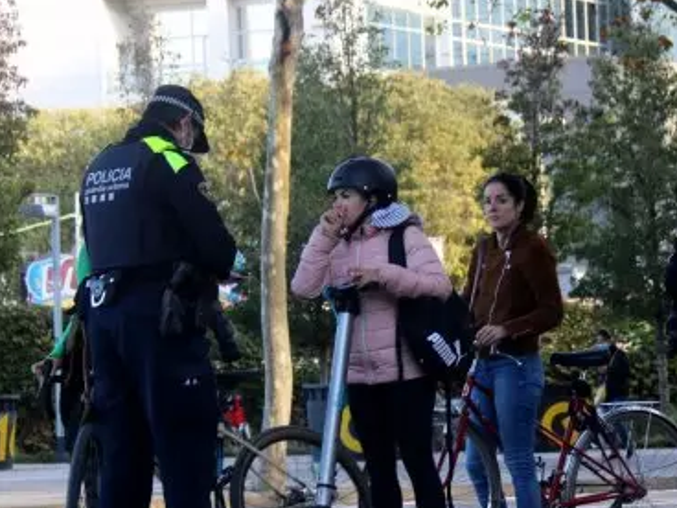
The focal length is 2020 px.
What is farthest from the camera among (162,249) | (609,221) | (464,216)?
(464,216)

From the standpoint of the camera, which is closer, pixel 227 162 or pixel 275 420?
pixel 275 420

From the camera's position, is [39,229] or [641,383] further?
[39,229]

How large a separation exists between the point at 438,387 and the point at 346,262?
3.64 feet

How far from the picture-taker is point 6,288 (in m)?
44.8

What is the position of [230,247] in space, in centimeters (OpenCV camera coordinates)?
(-39, -2, 738)

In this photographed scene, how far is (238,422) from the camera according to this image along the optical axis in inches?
388

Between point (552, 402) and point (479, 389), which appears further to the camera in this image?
point (552, 402)

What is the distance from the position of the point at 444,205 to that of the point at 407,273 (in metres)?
49.3

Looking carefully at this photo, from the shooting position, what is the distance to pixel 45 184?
60376 millimetres

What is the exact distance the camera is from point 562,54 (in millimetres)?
36764

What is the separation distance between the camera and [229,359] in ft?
25.2

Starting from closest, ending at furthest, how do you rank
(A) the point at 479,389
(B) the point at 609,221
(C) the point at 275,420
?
1. (A) the point at 479,389
2. (C) the point at 275,420
3. (B) the point at 609,221

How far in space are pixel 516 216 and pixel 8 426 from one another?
17951 millimetres

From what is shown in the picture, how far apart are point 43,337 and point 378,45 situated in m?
7.75

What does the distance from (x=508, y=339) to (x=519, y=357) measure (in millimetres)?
104

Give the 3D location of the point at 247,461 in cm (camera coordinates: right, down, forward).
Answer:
(-39, 88, 859)

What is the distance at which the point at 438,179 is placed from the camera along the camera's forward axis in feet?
190

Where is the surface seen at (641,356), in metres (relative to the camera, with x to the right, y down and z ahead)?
(5.69, 1.92, 37.93)

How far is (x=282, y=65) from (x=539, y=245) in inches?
360

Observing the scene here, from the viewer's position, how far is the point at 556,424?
33.1ft

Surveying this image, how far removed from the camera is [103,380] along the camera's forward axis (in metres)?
7.51

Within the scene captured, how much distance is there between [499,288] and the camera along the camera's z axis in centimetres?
966
